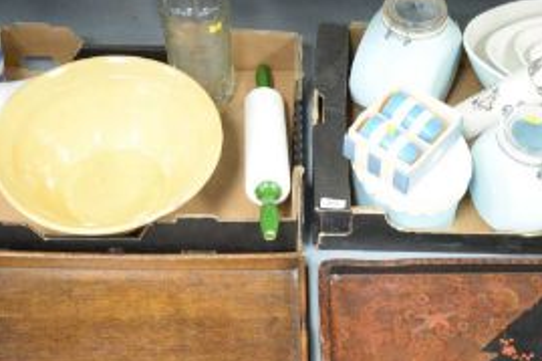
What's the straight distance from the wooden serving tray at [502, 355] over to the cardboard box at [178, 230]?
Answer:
1.5 ft
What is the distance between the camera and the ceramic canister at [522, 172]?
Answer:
5.9 ft
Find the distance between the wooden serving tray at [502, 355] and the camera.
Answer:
6.0 ft
